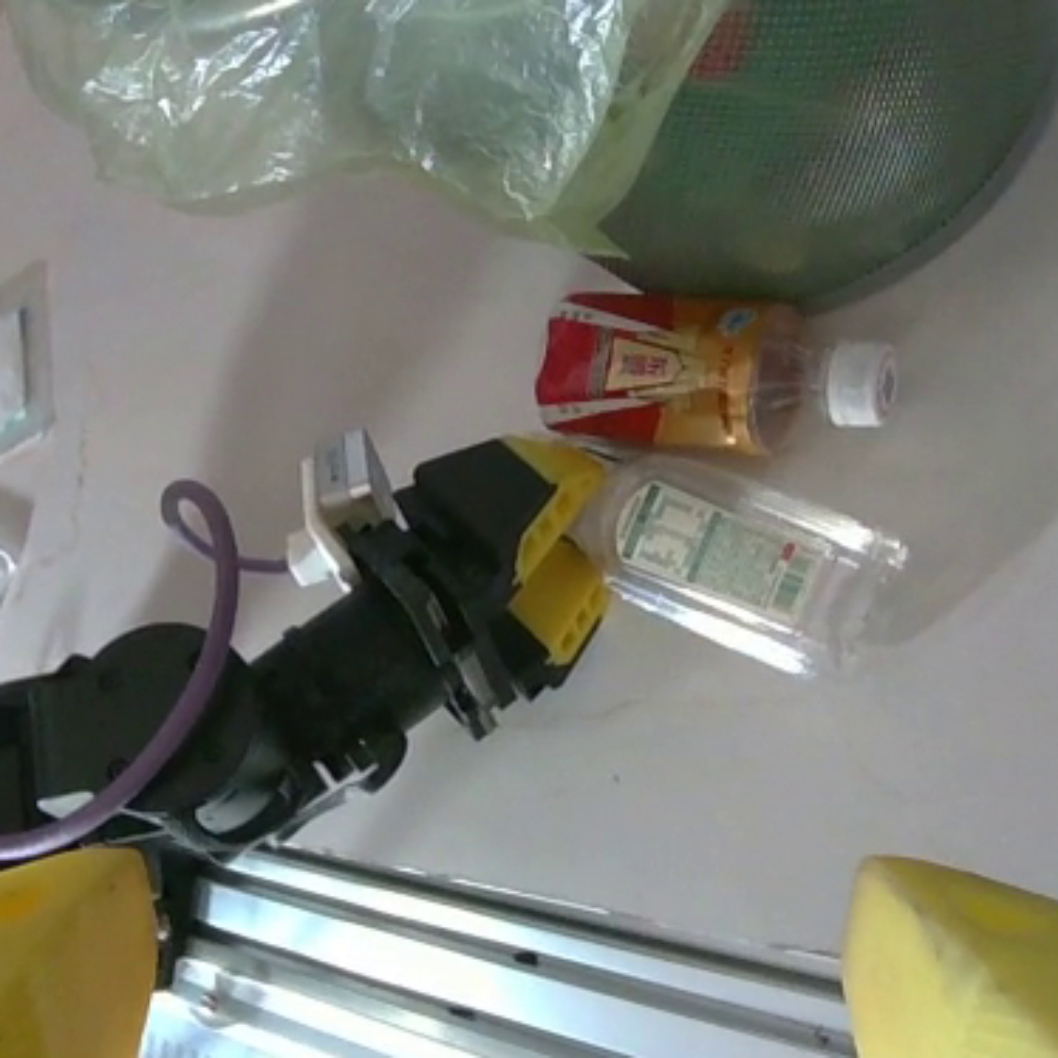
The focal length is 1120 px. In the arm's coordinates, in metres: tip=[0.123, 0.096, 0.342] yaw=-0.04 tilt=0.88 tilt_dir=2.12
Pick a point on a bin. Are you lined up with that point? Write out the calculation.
Bin: at (872, 142)
Spot straight below the gripper: (1054, 804)
Gap right in the image ≈ -0.019 m
Gap up in the image ≈ 0.197 m
Image right, in the arm's axes = (cos(yaw), sin(yaw)) = (cos(-0.04), sin(-0.04)) = (0.999, -0.040)
Image up, in the arm's axes = (-sin(yaw), cos(yaw)) = (0.040, 0.999)
Move = gap right * image right + gap up * image up = -0.019 * (0.999, -0.040) + 0.197 * (0.040, 0.999) = (-0.011, 0.198) m
Target = tip + move = (0.123, 0.096) + (-0.011, 0.198) = (0.112, 0.294) m
Distance to move = sqrt((-0.011)^2 + 0.198^2) = 0.198 m
Lined up (within 0.02 m)? 0.198 >= 0.02, so no
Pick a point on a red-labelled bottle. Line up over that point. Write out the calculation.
Red-labelled bottle: at (671, 371)
Spot straight below the gripper: (1054, 804)
Gap right in the image ≈ -0.106 m
Gap up in the image ≈ 0.153 m
Image right, in the arm's axes = (cos(yaw), sin(yaw)) = (cos(-0.04), sin(-0.04)) = (0.999, -0.040)
Image up, in the arm's axes = (-sin(yaw), cos(yaw)) = (0.040, 0.999)
Move = gap right * image right + gap up * image up = -0.106 * (0.999, -0.040) + 0.153 * (0.040, 0.999) = (-0.100, 0.157) m
Target = tip + move = (0.123, 0.096) + (-0.100, 0.157) = (0.023, 0.253) m
Distance to move = sqrt((-0.100)^2 + 0.157^2) = 0.186 m
Lined up before moving (within 0.02 m)? 0.186 >= 0.02, so no
